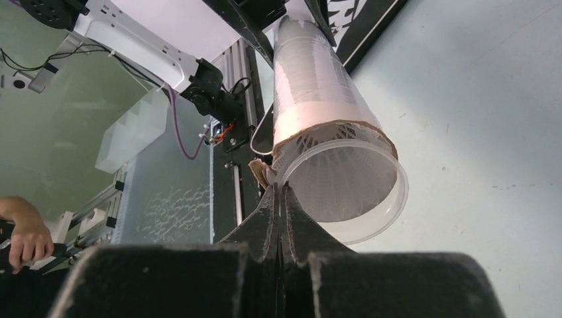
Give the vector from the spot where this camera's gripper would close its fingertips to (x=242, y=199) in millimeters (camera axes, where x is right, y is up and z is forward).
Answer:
(-77, -59, 396)

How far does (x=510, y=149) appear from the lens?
0.32m

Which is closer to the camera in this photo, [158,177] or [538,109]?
[538,109]

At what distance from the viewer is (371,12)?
532 millimetres

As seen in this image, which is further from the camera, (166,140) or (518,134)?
(166,140)

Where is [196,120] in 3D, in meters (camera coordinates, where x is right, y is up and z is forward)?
(-0.240, 0.108, 0.789)

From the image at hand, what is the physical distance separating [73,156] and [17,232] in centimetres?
120.9

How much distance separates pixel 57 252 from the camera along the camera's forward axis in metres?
0.85

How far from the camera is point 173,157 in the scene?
30.21 inches

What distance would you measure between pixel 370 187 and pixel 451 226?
225 millimetres

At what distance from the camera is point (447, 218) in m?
0.33

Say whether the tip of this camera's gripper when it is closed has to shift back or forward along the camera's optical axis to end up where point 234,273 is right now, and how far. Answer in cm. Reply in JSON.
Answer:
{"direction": "back", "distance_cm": 11.8}

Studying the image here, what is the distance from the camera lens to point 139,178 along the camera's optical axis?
2.724ft

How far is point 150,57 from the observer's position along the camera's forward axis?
1.674 feet

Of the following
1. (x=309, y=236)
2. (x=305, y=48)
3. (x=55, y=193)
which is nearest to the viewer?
(x=309, y=236)

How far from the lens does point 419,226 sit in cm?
34.4

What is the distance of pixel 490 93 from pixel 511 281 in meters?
0.23

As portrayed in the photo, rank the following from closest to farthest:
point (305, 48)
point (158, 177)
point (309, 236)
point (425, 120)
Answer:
point (309, 236) → point (305, 48) → point (425, 120) → point (158, 177)

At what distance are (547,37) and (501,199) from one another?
0.22 m

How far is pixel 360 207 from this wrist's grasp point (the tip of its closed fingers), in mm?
49

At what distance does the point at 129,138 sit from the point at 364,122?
2.986ft

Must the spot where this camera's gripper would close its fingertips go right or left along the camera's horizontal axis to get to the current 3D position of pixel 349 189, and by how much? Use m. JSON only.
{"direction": "right", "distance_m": 0.040}

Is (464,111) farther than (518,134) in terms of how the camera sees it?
Yes

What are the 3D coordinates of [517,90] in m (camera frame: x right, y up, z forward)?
(0.288, 0.084, 0.347)

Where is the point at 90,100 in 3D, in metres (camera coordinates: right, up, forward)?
(-1.116, 0.340, 1.637)

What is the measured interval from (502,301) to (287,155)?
0.917ft

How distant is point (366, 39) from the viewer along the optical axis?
0.50 m
